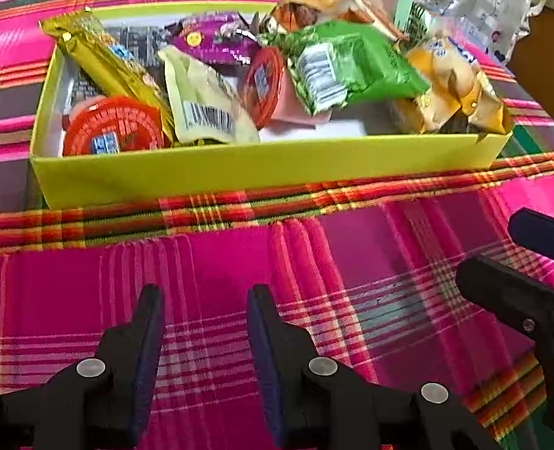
Of the spot at pixel (285, 218) and the spot at pixel (152, 165), which one is farther from the camera?
Answer: the spot at pixel (285, 218)
Quick one: how much further out is the spot at pixel (77, 8) than the spot at pixel (192, 349) (mm)?
Answer: ~142 mm
Work out which of the spot at pixel (137, 32) and the spot at pixel (448, 339) is closer to the camera.
Answer: the spot at pixel (448, 339)
